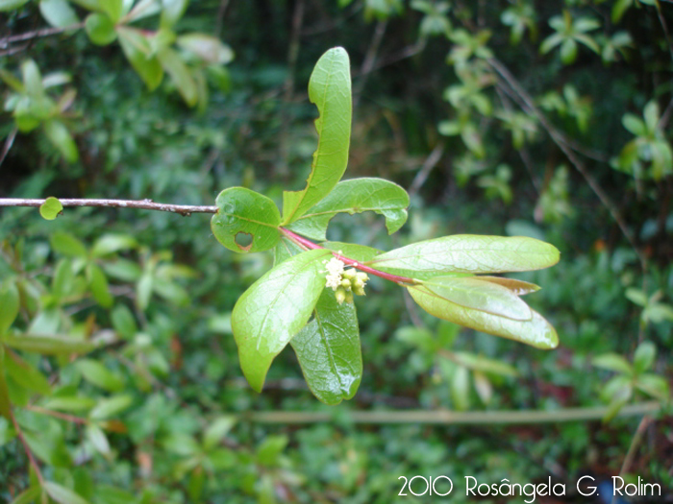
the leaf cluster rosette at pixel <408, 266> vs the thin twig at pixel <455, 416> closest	leaf cluster rosette
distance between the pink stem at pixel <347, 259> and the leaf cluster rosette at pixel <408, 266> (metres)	0.02
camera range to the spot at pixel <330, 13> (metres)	0.48
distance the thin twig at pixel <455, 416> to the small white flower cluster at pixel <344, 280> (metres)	0.30
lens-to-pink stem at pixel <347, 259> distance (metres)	0.13
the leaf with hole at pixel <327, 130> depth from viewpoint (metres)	0.13
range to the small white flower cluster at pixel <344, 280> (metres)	0.13
